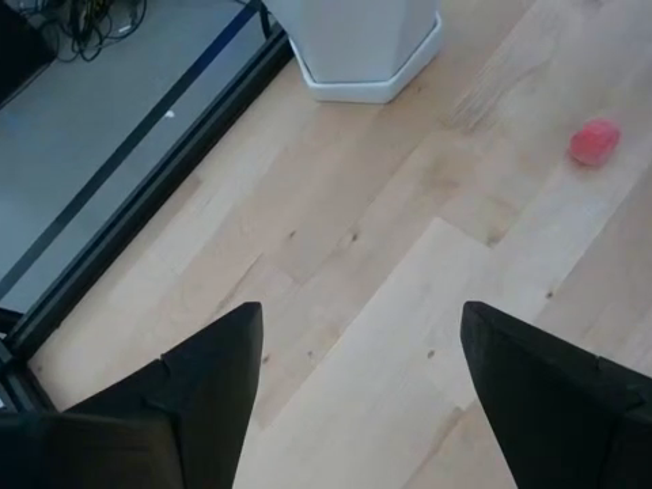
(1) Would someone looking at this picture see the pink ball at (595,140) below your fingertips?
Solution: No.
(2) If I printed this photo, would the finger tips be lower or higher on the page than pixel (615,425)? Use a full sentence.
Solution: The finger tips are higher in the photo.
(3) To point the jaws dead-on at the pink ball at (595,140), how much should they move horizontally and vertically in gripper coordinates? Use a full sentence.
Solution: In the gripper frame, pointing the fingers straight at the pink ball at (595,140) calls for a shift of 6.6 in to the right and 0.9 in up.
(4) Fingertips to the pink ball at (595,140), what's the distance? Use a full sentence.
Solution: The gap between the jaw tips and the pink ball at (595,140) is about 10.4 in.
